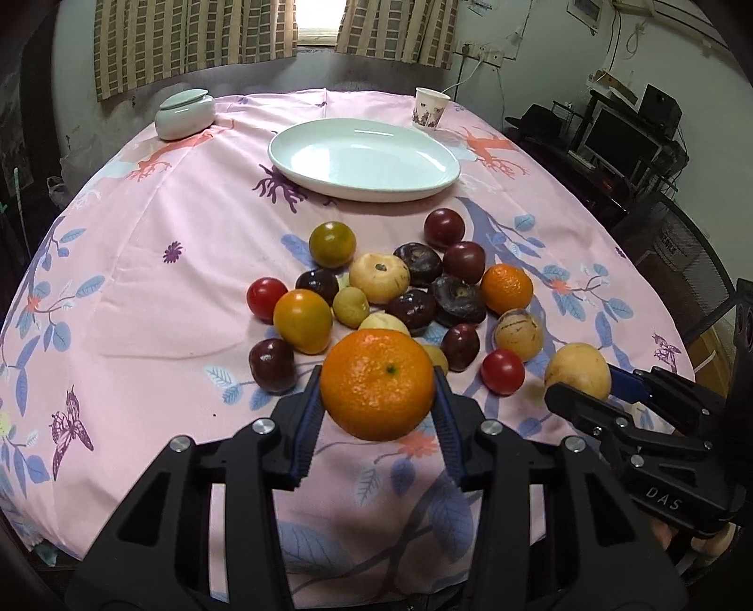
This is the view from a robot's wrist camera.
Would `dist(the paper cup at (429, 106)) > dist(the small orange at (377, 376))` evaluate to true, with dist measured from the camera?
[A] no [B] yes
[B]
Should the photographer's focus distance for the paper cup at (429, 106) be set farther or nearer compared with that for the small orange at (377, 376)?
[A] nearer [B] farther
[B]
